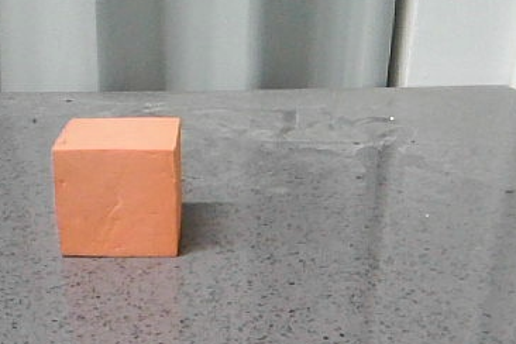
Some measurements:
Tell me if the orange cube at (120, 185) would slide into a 140mm opening without touching the sides. True or false?
True

how far away is the orange cube at (120, 185) from the camera in this shot
Use a full sentence.
Seen from the camera, the orange cube at (120, 185) lies at a depth of 348mm.

